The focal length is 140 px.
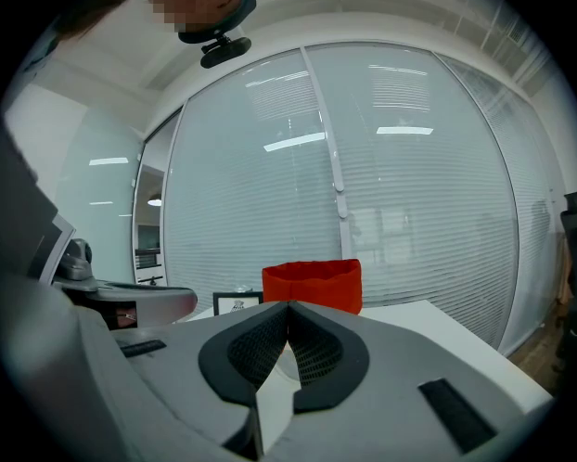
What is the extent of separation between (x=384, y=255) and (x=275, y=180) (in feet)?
1.637

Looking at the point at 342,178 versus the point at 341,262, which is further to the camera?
the point at 342,178

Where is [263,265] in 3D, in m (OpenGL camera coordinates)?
(-0.098, -0.139, -0.546)

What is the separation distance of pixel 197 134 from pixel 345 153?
0.925m

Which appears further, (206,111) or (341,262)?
(206,111)

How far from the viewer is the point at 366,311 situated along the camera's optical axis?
36.9cm

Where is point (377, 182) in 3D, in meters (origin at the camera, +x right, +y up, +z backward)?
(0.317, 0.175, -0.438)

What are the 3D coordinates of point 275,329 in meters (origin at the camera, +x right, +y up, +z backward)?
(-0.009, -0.067, -0.083)

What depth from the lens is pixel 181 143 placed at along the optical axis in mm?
771

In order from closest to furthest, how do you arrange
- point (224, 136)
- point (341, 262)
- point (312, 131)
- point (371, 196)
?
point (341, 262), point (371, 196), point (312, 131), point (224, 136)

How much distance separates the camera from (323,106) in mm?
496

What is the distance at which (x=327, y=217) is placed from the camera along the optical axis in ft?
1.595

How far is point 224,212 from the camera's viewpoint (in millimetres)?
612

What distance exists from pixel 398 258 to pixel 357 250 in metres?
0.154

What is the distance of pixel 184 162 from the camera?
0.735m

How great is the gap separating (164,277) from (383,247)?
1.215m

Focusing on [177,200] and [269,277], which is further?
[177,200]

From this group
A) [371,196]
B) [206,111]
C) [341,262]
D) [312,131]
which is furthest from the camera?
[206,111]

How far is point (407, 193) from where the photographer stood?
405mm

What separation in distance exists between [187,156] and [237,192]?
540 millimetres

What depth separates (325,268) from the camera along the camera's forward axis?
1.015 feet

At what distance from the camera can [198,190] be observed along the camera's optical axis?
67.2 centimetres

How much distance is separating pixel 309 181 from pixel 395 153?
1.177 feet
